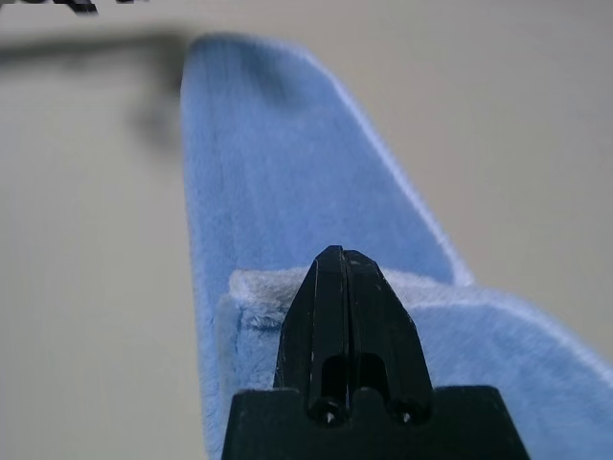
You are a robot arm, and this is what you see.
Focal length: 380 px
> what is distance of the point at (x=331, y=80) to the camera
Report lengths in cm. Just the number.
28.3
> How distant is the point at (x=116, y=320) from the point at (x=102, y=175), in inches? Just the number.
3.7
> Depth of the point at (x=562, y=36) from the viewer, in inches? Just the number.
15.7
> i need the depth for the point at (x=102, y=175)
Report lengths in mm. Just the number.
208
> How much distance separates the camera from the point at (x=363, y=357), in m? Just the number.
0.079
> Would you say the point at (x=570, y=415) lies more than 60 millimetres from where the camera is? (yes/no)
Yes
